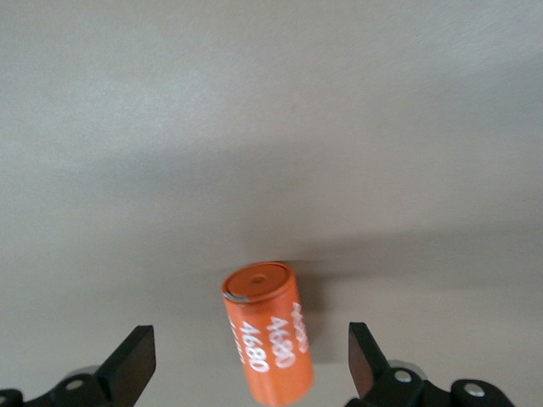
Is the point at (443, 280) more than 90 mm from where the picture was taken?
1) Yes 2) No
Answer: 1
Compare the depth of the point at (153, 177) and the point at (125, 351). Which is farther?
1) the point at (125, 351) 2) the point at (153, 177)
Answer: 2
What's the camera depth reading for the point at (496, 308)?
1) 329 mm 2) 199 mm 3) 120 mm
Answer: 2
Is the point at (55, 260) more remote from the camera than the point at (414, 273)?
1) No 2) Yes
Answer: 2
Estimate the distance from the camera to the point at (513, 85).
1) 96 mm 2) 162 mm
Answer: 2
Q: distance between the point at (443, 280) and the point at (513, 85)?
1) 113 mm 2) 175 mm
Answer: 1
